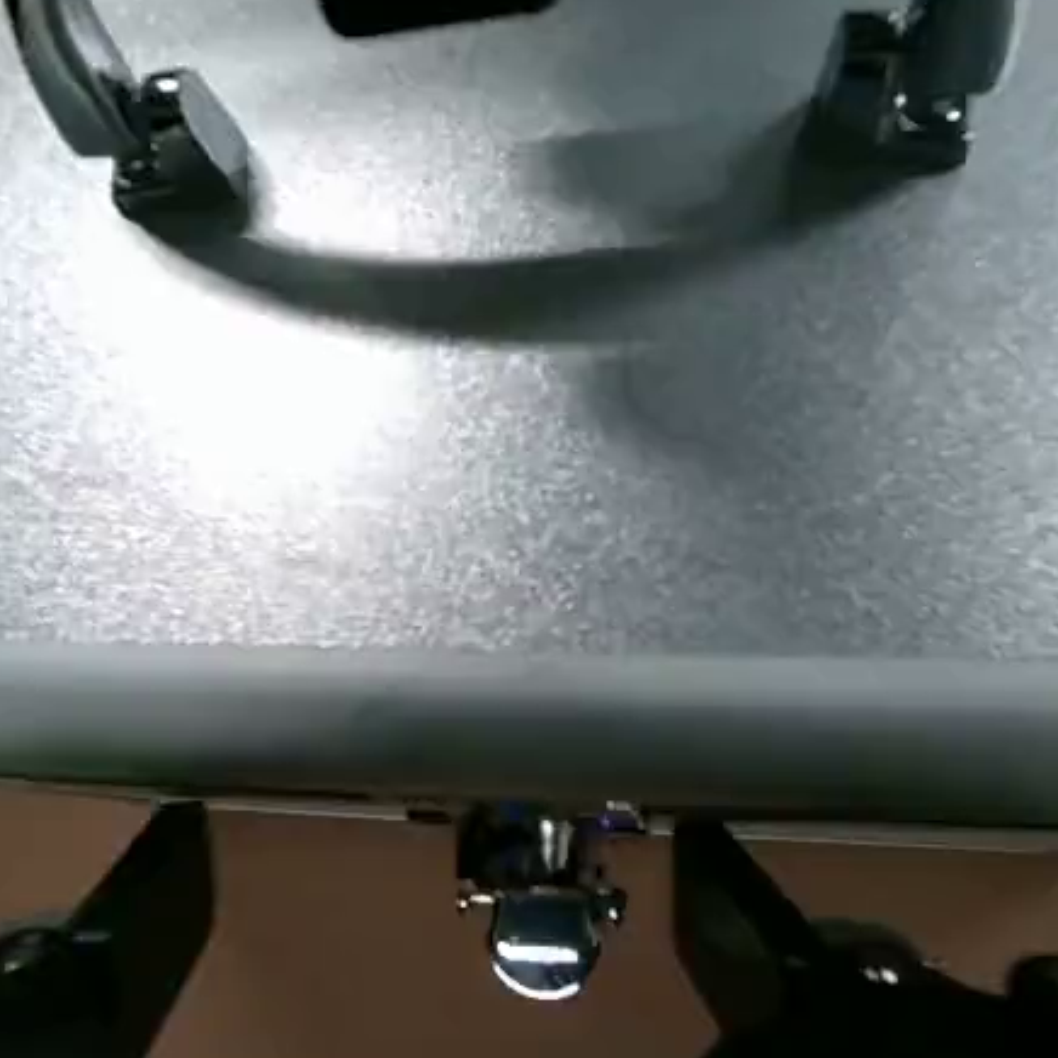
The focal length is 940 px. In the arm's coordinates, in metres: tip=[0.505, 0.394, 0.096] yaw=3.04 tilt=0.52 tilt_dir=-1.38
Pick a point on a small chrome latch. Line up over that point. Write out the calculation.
Small chrome latch: at (544, 925)
Where the gripper would land: (451, 823)
Error right in the picture ≈ 0.017 m
Error up in the picture ≈ -0.014 m
Picture right, in the arm's axes = (cos(yaw), sin(yaw)) = (cos(3.04), sin(3.04)) = (-0.995, 0.101)
Picture up, in the arm's axes = (-sin(yaw), cos(yaw)) = (-0.101, -0.995)
Move = error right · picture right + error up · picture up = 0.017 · (-0.995, 0.101) + (-0.014) · (-0.101, -0.995) = (-0.016, 0.016) m
Target = tip + move = (0.505, 0.394) + (-0.016, 0.016) = (0.489, 0.410) m
Length of the move = √((-0.016)² + 0.016²) = 0.023 m
Already lined up (within 0.02 m)? 0.023 ≥ 0.02, so no
